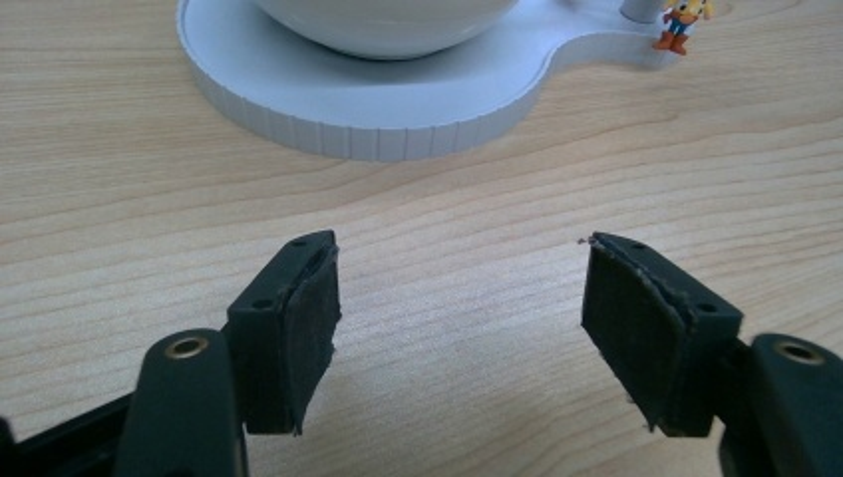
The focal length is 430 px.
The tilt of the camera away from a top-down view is 36°.
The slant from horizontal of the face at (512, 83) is 1°.
